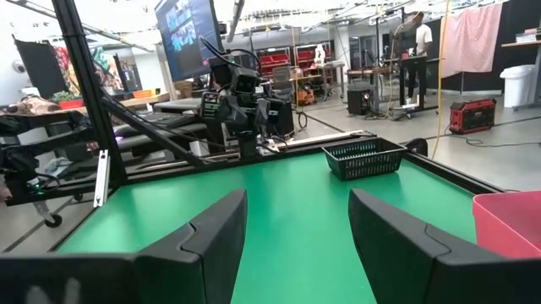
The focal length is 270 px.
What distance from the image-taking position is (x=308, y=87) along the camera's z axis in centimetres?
530.3

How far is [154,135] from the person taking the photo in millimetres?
793

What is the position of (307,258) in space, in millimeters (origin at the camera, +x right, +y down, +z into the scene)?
(50, 148, 383)

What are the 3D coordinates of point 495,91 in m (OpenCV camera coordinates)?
(3.498, -0.966, 4.236)

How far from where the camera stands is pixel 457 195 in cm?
48.8

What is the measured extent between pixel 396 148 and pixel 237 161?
0.414 meters

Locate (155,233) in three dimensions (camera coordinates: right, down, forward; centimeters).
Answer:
(-20.9, 14.5, 49.2)

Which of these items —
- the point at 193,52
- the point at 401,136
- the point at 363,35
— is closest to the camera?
the point at 193,52

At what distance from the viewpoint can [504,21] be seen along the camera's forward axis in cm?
391.7

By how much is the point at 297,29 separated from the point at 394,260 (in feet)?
18.129

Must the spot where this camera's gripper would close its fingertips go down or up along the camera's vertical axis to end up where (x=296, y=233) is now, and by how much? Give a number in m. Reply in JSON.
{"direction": "down", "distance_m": 0.111}

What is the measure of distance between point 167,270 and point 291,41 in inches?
216.51

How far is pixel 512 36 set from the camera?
12.698 ft

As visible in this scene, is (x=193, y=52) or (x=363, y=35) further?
(x=363, y=35)

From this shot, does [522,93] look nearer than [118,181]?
No

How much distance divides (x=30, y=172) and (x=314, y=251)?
0.847m

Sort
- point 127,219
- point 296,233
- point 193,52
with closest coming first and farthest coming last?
point 296,233, point 127,219, point 193,52

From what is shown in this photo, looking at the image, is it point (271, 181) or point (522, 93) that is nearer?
point (271, 181)

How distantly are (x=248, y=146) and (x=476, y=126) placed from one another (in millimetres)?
3295

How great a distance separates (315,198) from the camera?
21.61 inches

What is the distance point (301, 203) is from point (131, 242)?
31.2 cm

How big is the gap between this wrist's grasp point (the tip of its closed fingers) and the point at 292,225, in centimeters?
37.4

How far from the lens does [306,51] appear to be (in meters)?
5.132

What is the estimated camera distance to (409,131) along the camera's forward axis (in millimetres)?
3332

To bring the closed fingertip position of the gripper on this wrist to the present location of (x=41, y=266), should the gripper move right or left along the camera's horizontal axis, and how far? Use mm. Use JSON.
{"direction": "left", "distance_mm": 41}

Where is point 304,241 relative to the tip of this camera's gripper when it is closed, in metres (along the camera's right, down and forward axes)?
(0.040, 0.117, 0.314)

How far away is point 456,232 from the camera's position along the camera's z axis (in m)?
0.393
